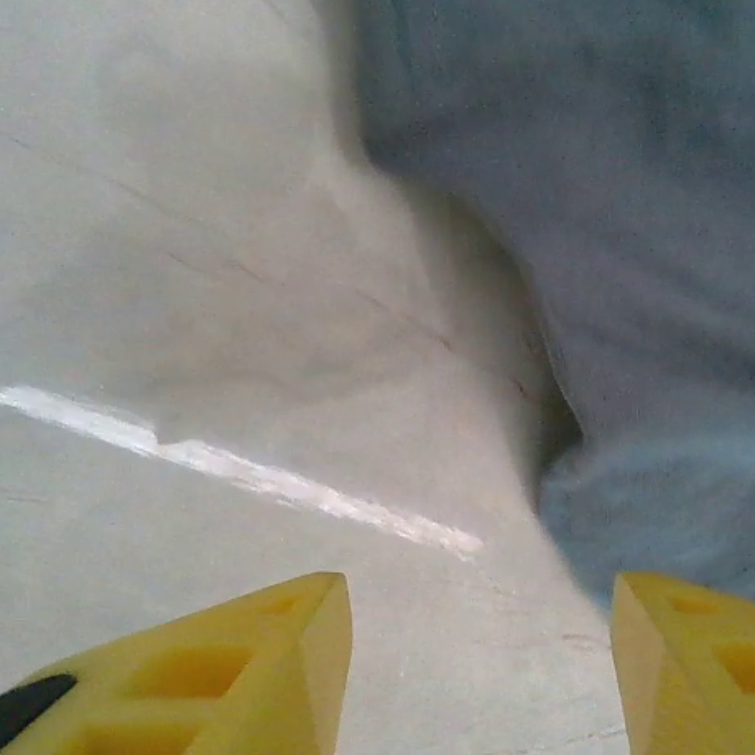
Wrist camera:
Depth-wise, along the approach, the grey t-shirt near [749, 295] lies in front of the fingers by 3.3in.
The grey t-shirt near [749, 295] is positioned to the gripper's right.
